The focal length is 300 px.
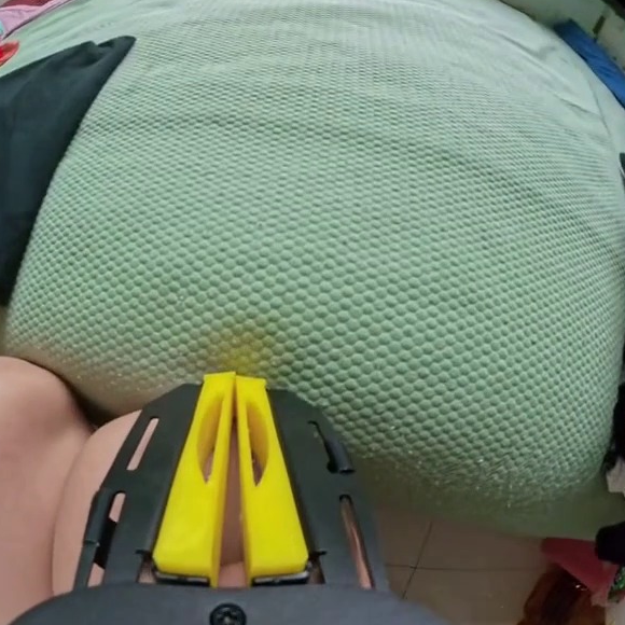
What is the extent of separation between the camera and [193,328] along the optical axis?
0.601 feet

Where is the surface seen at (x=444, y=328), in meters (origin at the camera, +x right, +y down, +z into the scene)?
(0.085, 0.007, 0.190)

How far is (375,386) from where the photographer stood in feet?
0.601

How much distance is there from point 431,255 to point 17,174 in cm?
36.9

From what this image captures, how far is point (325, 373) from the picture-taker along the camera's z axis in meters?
0.183

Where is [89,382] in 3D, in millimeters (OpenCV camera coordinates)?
(-168, 46, 183)

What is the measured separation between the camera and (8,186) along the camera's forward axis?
18.6 centimetres

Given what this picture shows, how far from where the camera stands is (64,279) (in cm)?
18.4

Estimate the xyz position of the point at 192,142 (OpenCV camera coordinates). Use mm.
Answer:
(-89, -147, 225)

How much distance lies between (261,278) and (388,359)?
0.093 m

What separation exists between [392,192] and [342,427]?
17.0cm

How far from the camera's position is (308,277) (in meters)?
0.193

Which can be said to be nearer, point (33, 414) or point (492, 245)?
point (33, 414)

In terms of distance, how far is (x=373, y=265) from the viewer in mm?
199

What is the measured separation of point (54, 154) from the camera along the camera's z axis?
8.28 inches

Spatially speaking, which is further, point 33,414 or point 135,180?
point 135,180

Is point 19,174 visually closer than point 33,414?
No

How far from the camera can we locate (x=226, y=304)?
0.186 meters

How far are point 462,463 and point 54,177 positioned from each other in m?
0.421

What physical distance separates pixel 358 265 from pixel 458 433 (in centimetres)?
12.7

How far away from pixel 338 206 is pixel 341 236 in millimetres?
25
